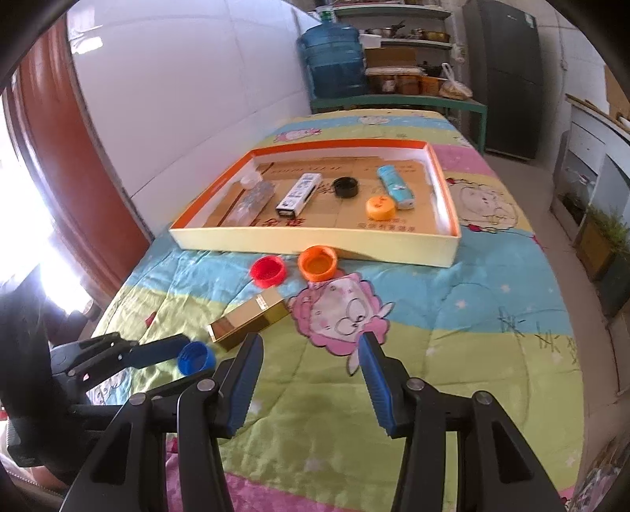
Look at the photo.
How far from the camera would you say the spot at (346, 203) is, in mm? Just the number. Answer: 260
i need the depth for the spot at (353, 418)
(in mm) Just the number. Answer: 123
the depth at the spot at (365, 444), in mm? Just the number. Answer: 111
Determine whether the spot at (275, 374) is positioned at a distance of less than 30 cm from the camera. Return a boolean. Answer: true
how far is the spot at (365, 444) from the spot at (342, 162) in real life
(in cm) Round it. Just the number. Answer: 35
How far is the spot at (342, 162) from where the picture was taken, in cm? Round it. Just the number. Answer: 34
